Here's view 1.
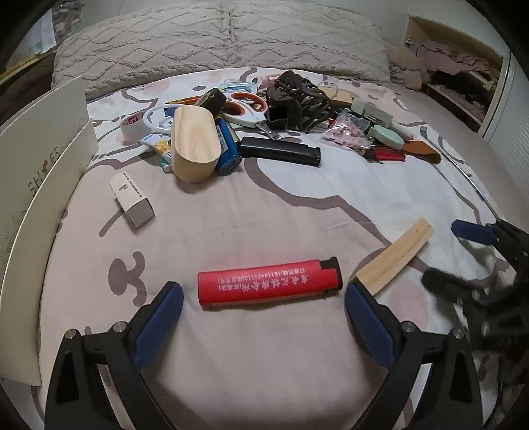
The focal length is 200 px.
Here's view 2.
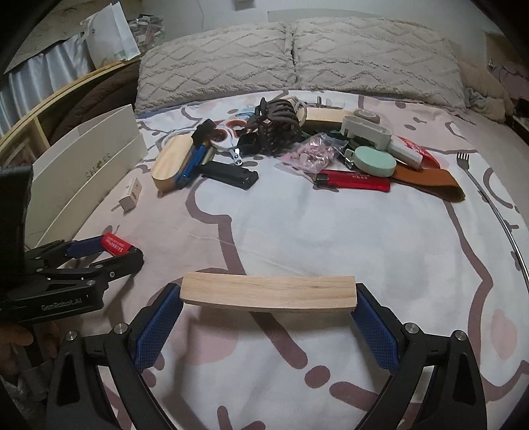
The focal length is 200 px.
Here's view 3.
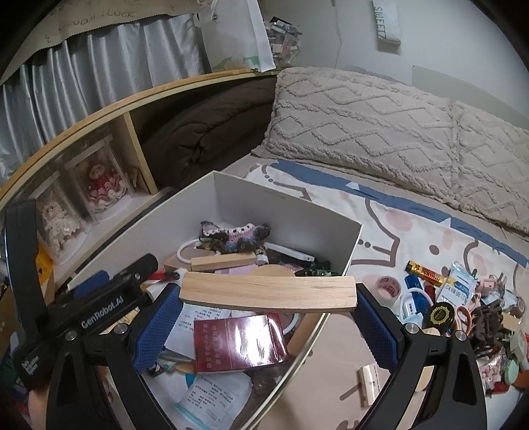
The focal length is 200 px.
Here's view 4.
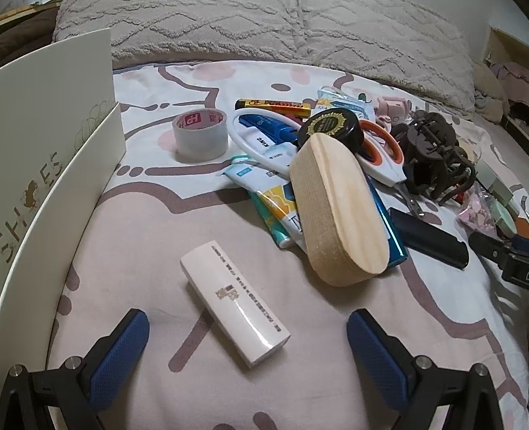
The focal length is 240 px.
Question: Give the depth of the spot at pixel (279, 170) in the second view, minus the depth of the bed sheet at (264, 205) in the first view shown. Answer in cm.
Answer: 7.4 centimetres

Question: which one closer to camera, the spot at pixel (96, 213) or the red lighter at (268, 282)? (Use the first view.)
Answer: the red lighter at (268, 282)

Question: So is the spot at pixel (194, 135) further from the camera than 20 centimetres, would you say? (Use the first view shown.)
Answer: no

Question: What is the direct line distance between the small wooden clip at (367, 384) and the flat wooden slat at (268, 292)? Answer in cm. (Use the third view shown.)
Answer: 21.0 centimetres

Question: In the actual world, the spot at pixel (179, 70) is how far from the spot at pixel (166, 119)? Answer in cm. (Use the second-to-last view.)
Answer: 32.9 centimetres

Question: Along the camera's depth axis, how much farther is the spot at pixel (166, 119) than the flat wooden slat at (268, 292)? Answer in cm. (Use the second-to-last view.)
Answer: 43.3 centimetres

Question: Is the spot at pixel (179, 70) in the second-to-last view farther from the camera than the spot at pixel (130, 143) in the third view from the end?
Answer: yes

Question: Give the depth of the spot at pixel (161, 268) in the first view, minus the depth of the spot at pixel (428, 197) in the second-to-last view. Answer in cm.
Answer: -33.2 centimetres

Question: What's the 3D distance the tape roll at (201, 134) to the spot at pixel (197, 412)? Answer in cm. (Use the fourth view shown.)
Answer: 16.7 centimetres

